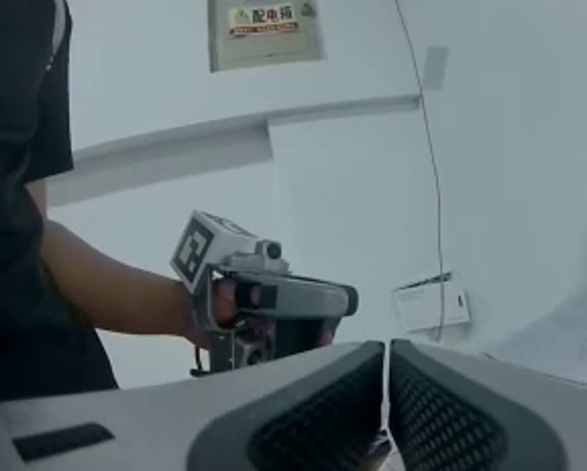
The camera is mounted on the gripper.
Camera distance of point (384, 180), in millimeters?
About 1211 mm
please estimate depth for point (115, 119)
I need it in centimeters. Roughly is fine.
About 115 cm
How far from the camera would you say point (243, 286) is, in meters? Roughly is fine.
About 0.28 m
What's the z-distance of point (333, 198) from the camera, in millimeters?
About 1217 mm
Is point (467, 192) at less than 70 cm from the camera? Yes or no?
No
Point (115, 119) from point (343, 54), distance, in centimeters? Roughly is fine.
About 95 cm
